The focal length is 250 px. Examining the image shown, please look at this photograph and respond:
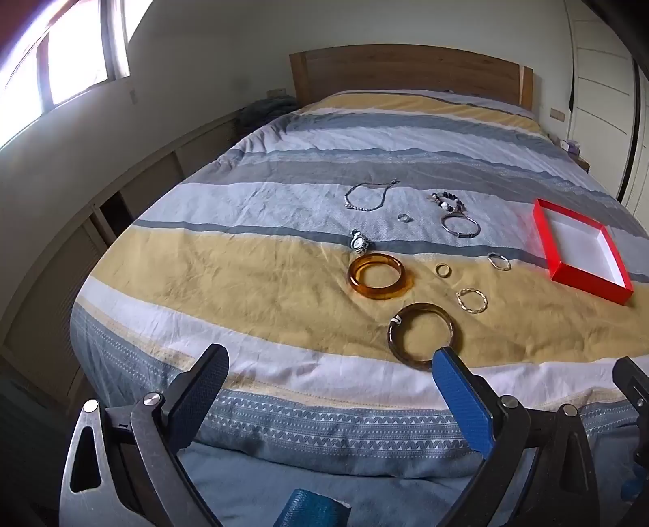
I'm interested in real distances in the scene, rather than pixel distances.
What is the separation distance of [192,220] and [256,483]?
0.483 metres

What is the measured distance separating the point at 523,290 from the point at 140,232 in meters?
0.745

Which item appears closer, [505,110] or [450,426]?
[450,426]

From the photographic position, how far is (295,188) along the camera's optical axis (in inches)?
20.51

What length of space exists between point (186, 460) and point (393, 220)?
17.52 inches

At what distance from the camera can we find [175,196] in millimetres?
572

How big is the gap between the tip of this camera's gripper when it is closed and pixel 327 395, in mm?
122

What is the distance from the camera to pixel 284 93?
160.6cm

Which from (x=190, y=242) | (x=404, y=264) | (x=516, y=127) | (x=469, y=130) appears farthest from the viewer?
(x=516, y=127)

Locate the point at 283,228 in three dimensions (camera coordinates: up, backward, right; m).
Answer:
(0.080, -0.408, -0.077)

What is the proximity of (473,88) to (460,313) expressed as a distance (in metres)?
1.877

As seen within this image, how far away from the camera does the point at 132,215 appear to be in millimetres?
972

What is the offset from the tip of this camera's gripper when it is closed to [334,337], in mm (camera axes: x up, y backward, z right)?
(-32, -136, 5)

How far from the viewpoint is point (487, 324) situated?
0.242 metres

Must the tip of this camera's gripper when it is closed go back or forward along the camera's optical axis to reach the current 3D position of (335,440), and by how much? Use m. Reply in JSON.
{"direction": "forward", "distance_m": 0.046}

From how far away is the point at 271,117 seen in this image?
152.1 cm

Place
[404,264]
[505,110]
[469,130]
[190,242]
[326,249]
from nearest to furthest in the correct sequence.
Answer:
[404,264], [326,249], [190,242], [469,130], [505,110]

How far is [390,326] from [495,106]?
1685 millimetres

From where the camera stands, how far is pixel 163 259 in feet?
1.240

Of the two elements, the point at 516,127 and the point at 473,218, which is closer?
the point at 473,218

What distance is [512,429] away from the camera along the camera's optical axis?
0.048m

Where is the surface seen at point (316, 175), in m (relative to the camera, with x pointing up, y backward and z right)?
(0.242, -0.566, -0.032)

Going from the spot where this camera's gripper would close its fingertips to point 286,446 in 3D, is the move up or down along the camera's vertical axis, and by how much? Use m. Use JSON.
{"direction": "down", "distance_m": 0.115}

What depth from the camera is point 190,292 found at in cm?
32.6

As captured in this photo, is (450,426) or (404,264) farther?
(404,264)

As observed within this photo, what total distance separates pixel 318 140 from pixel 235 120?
4.213 feet

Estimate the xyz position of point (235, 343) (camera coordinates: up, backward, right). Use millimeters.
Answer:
(-77, -266, -109)
